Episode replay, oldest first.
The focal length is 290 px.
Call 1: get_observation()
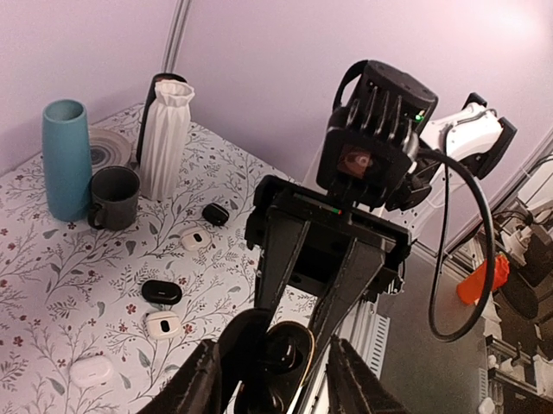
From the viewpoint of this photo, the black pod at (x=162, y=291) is 43.2cm away.
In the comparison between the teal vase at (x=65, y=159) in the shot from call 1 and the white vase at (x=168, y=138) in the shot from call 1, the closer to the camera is the teal vase.
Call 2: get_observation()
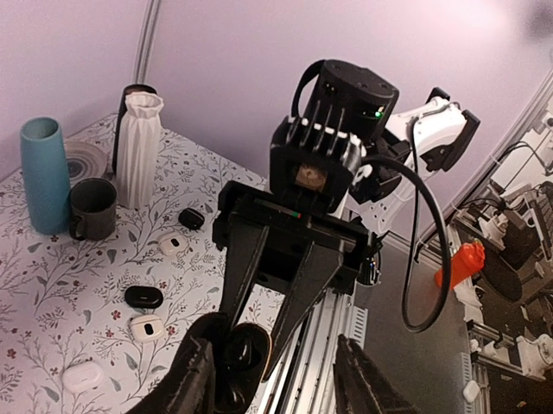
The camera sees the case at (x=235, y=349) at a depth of 12.1cm.
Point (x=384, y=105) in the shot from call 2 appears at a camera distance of 18.8cm.
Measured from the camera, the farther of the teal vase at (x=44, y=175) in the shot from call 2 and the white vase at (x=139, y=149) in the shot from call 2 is the white vase.
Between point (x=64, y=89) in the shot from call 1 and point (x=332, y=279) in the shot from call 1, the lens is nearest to point (x=332, y=279) in the shot from call 1.
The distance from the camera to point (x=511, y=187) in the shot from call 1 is 59.9cm.
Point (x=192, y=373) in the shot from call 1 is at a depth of 7.0cm.
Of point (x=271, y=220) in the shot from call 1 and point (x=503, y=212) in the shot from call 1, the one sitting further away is point (x=503, y=212) in the shot from call 1.
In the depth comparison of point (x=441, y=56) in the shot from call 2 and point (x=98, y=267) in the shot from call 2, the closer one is point (x=98, y=267) in the shot from call 2.
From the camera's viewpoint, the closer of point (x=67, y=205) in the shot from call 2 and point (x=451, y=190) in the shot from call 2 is point (x=67, y=205) in the shot from call 2.
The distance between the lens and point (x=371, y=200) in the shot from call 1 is 13.1cm.
